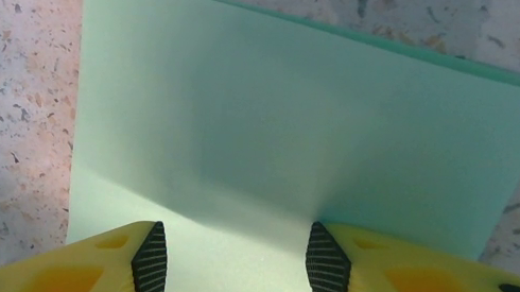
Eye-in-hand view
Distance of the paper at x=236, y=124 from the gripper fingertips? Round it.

The separation between the fingertips and the paper measures 1 inch.

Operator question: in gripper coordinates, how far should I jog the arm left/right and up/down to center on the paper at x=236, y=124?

The alignment correction needed for the paper at x=236, y=124 in gripper coordinates is 1 mm left and 24 mm up.

